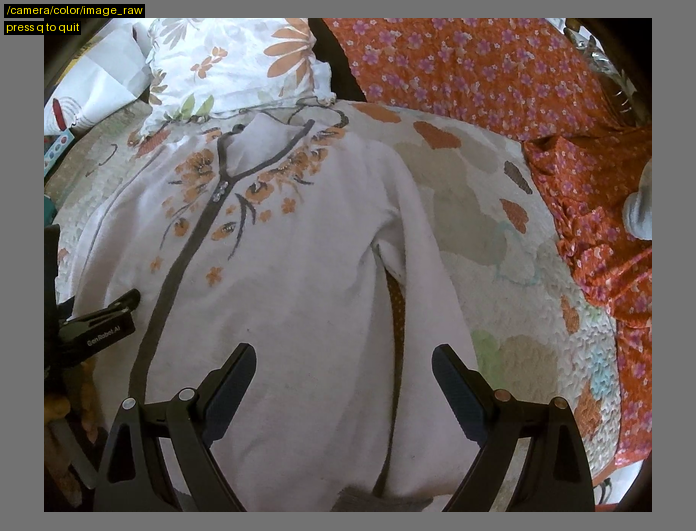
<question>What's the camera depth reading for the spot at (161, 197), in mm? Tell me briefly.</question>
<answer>Its depth is about 229 mm.</answer>
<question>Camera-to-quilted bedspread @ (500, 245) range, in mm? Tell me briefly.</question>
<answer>246 mm.</answer>
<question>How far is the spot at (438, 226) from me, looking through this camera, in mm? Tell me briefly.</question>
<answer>244 mm or so.</answer>
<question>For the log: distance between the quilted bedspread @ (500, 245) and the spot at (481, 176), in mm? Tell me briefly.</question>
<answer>Best guess: 129 mm.</answer>
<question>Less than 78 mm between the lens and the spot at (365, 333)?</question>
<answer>No.</answer>
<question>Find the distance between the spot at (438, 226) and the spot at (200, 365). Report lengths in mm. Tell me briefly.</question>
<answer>Just about 270 mm.</answer>
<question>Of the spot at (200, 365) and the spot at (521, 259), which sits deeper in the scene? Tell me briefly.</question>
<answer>Probably the spot at (521, 259).</answer>
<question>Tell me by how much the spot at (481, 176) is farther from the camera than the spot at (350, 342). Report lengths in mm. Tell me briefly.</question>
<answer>Just about 129 mm.</answer>
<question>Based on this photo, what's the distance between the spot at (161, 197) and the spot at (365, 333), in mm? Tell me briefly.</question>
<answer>~307 mm</answer>
